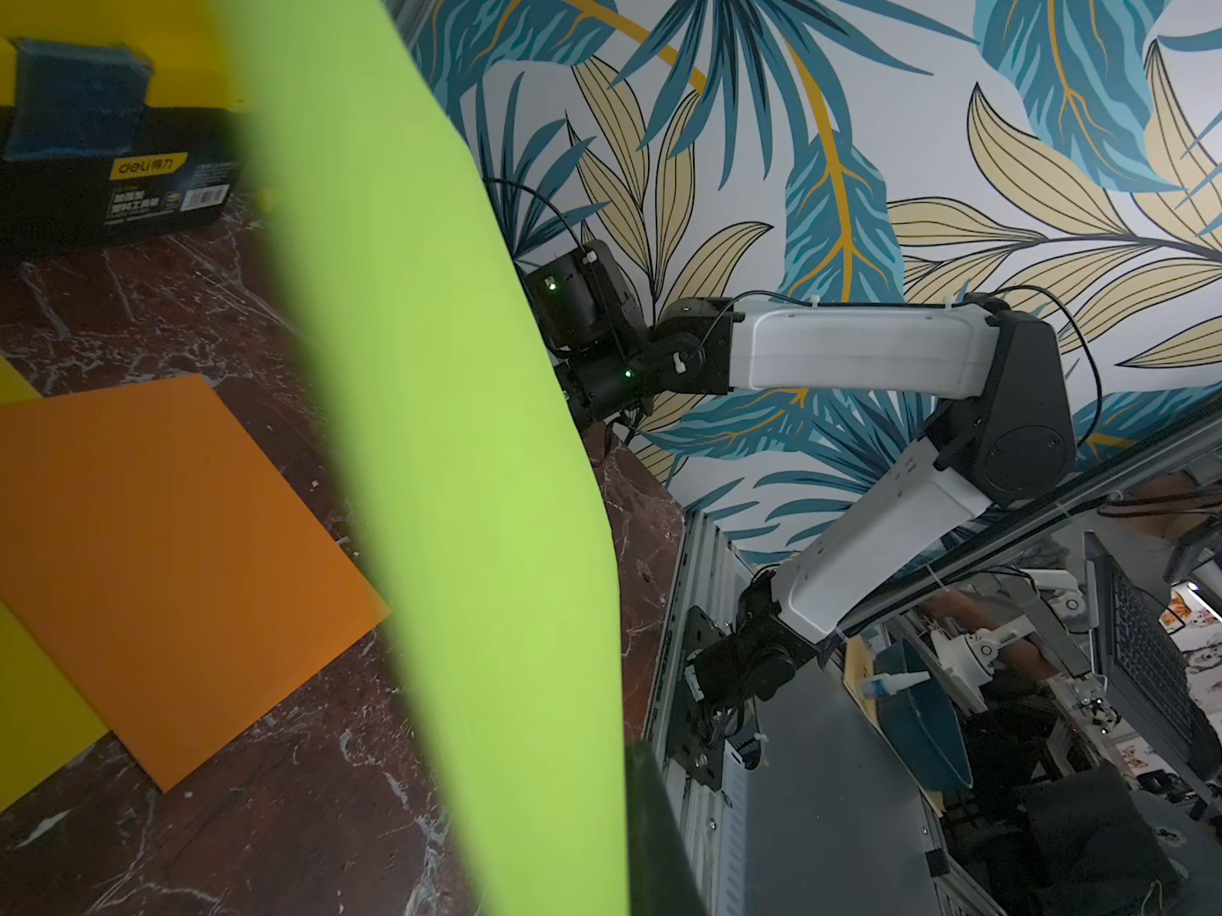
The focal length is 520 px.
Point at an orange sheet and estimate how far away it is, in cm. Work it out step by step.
Position in the image: (112, 500)
Edge pixels: (28, 402), (280, 699)
Size in the image = sqrt((280 - 28)^2 + (699 - 402)^2) = 390 px
True size: about 21.1 cm
Depth = focal length * true size / size in the image = 520 * 21.1 / 390 = 28.1 cm
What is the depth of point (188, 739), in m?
0.263
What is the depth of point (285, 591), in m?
0.336
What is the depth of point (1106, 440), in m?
0.683
